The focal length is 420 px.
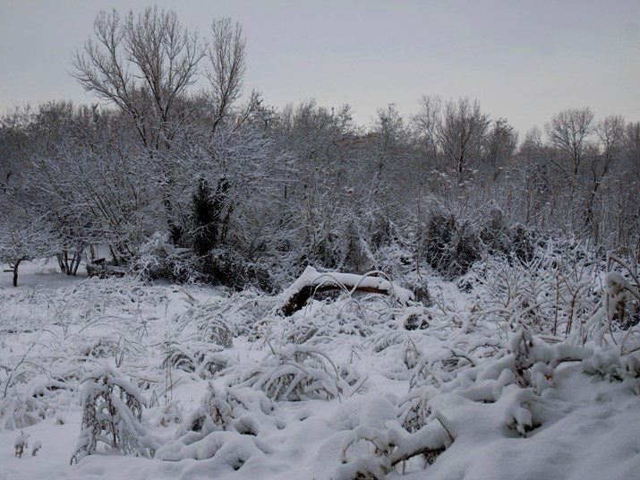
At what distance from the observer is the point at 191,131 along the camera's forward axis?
15.6 m

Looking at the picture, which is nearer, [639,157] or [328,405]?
[328,405]

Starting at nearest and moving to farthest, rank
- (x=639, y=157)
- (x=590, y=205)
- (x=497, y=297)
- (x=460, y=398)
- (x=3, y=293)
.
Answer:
1. (x=460, y=398)
2. (x=497, y=297)
3. (x=3, y=293)
4. (x=590, y=205)
5. (x=639, y=157)

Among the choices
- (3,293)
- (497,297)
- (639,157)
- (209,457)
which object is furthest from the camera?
(639,157)

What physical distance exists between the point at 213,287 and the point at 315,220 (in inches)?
160

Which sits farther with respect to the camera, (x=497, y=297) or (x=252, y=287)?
(x=252, y=287)

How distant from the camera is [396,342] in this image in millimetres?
4624

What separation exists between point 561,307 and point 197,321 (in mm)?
5029

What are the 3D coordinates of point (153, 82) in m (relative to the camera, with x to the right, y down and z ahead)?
(-7.23, -6.81, 18.08)

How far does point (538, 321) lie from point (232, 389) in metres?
3.10

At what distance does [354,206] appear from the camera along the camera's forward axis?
15.8 meters

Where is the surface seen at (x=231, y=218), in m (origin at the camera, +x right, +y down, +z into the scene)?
(-3.03, -0.75, 14.31)

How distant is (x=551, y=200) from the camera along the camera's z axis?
15.5 metres

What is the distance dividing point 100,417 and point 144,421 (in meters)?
0.47

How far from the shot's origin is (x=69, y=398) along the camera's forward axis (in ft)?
12.3

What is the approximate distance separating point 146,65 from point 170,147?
511cm

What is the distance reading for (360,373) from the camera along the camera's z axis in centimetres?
352

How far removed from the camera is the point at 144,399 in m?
2.72

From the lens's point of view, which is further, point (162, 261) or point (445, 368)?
point (162, 261)

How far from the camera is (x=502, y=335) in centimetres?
402

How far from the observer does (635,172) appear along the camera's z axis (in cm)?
2755

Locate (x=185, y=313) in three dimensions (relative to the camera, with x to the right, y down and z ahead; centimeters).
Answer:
(-237, 130, 736)

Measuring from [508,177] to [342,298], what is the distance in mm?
12740
